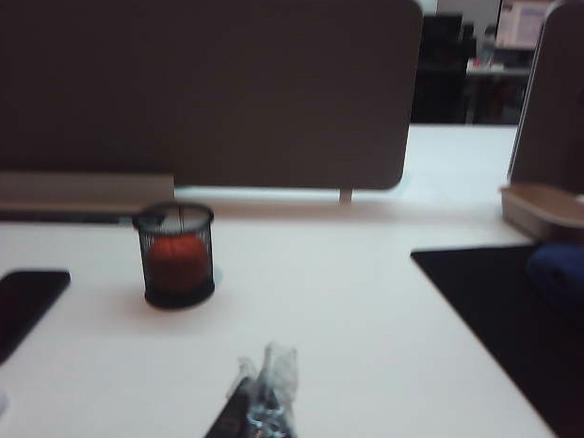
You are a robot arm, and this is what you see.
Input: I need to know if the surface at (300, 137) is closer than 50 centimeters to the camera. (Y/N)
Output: N.
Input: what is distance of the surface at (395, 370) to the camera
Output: About 41.9 centimeters.
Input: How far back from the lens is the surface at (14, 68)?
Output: About 72.4 centimeters.
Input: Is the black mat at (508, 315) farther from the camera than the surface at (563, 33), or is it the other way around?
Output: The surface at (563, 33).
